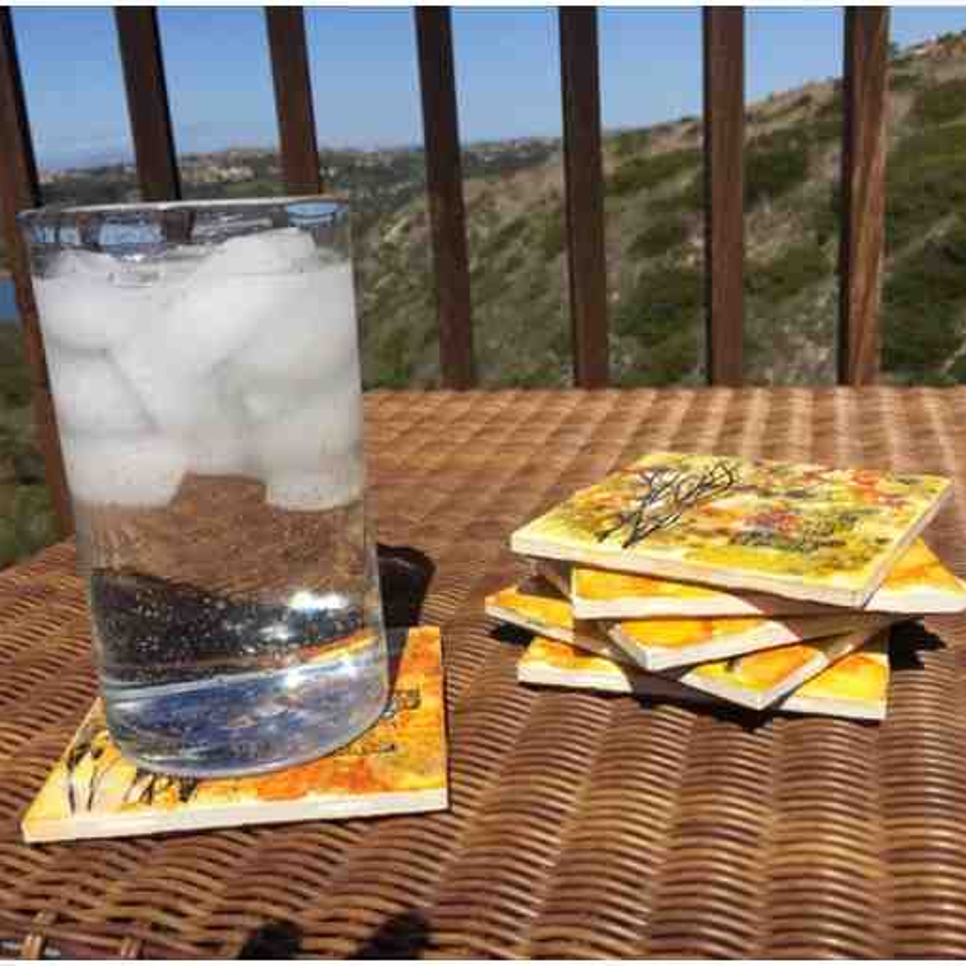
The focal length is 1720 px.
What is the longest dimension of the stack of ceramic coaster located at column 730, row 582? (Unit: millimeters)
137 mm
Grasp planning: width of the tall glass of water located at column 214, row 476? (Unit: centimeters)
7.5 cm
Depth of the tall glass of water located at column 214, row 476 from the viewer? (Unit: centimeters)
44.4 cm
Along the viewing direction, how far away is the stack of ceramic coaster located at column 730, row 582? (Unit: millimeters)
476 mm
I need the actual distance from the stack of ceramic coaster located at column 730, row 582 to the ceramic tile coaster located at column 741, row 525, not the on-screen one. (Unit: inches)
1.7 in
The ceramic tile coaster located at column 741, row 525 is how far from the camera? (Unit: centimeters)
51.5 cm
